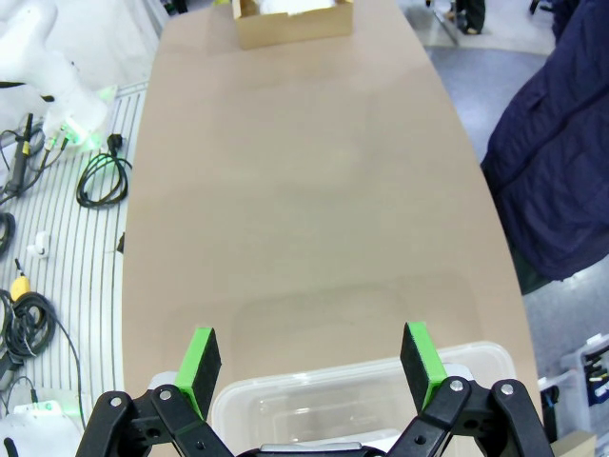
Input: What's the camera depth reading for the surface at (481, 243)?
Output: Roughly 18.7 inches.
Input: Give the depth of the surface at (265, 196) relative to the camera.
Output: Somewhere near 20.8 inches.
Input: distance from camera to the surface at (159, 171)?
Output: About 22.2 inches.
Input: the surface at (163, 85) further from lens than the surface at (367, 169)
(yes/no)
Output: Yes
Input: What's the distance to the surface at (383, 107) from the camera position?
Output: 22.8 inches from the camera.
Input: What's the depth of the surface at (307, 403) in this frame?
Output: I'd estimate 16.5 inches.
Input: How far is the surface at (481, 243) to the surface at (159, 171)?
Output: About 21.3 inches apart.
